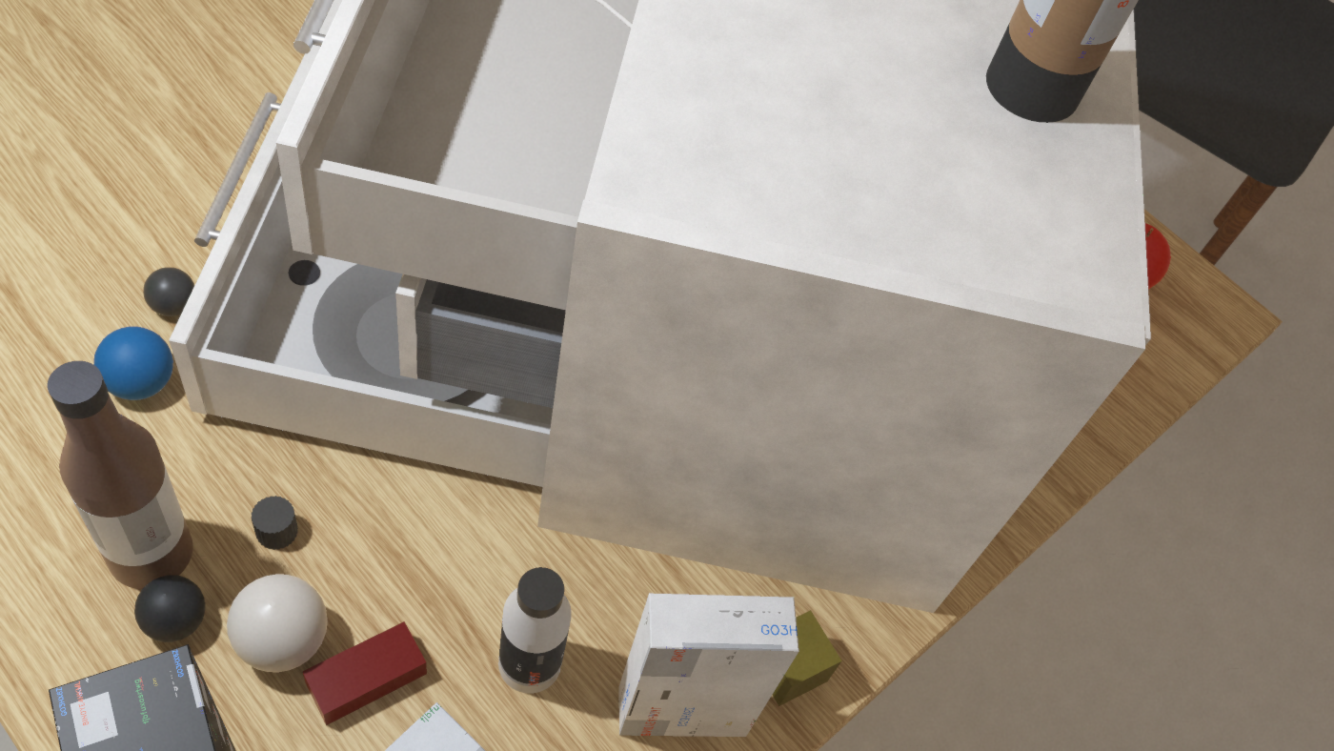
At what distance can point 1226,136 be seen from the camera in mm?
1787

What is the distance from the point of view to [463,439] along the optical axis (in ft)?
3.17

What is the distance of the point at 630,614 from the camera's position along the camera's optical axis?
0.98m

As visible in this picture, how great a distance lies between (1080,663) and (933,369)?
123.1 cm

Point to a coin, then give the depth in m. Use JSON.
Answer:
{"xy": [304, 273], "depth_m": 1.076}

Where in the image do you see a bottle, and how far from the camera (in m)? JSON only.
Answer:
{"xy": [118, 480], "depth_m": 0.814}

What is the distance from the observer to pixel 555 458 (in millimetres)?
913

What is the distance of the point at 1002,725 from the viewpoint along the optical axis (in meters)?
1.76

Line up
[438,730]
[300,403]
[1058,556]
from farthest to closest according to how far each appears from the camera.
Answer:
[1058,556] > [300,403] > [438,730]

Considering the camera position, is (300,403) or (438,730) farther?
(300,403)

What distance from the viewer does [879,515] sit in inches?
35.48

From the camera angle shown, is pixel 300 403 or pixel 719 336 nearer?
pixel 719 336

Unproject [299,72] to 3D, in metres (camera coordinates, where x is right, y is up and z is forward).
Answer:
(-0.302, 0.249, 1.069)

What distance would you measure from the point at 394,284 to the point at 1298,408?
5.438 ft

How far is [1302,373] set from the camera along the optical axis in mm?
2180

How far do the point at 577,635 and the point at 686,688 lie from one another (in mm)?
140

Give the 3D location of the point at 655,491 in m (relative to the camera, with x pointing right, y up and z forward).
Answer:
(-0.009, -0.083, 0.927)

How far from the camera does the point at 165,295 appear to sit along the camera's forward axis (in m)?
1.03

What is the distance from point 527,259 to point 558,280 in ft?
0.08
